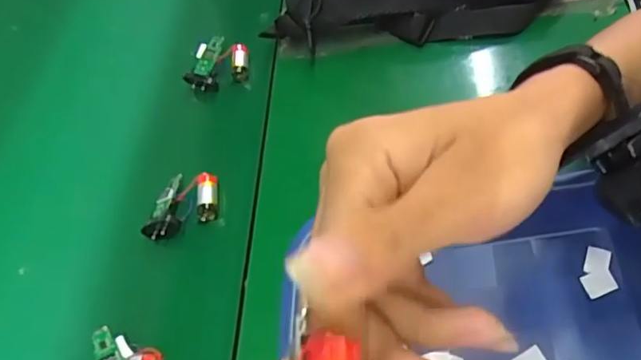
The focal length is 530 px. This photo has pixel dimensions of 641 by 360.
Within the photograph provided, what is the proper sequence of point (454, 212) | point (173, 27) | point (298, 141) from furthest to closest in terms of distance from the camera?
point (173, 27) → point (298, 141) → point (454, 212)

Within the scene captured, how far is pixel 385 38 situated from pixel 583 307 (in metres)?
0.30

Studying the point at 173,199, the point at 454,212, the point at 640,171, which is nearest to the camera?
the point at 454,212

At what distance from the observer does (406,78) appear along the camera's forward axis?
49.0 centimetres

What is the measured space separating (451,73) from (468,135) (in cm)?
32.7

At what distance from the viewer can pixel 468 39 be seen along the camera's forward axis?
1.540 ft

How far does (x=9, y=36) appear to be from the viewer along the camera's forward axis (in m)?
0.65

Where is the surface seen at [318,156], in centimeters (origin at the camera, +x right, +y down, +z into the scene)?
(0.1, -2.3, 51.4)

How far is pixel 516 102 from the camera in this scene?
18.2 cm

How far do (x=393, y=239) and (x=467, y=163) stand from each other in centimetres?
3.6

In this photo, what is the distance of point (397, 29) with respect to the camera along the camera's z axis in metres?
0.49

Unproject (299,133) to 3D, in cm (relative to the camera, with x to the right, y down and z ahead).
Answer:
(-1.7, -4.4, 50.6)

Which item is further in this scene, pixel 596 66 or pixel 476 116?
pixel 596 66

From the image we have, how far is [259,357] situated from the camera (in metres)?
0.57

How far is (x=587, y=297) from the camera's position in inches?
12.79

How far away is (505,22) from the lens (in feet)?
1.48

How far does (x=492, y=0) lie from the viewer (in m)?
0.45

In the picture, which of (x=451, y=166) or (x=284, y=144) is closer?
(x=451, y=166)

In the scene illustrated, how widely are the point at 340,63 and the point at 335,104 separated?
4.4 cm

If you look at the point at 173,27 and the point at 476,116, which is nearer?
the point at 476,116

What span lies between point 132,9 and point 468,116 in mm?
790

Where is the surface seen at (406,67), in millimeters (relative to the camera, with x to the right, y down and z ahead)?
(83, -108, 493)
